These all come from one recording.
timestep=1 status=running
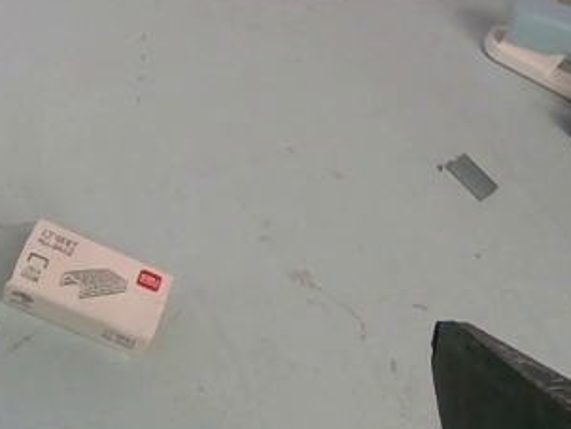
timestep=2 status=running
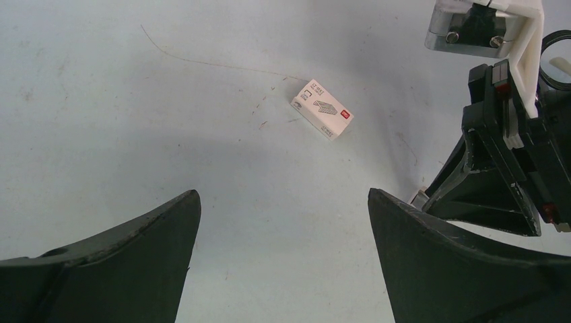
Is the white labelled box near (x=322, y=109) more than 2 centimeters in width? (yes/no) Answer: Yes.
